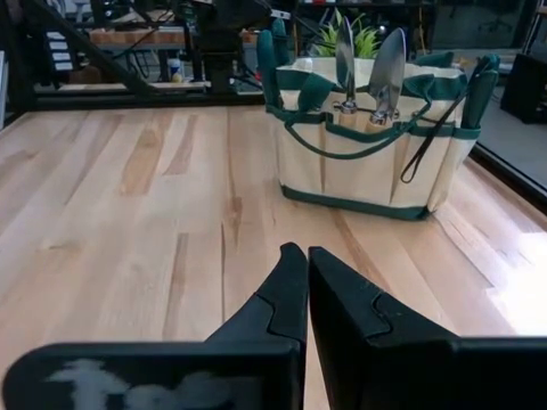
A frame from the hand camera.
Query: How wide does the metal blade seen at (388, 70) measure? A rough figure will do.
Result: Just about 27 millimeters.
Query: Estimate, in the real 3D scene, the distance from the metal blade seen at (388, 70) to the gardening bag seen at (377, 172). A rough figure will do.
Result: Around 101 millimeters.
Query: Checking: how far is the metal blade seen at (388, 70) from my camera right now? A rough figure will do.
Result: 319 millimeters, roughly.
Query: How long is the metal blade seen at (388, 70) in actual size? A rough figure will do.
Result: Roughly 79 millimeters.
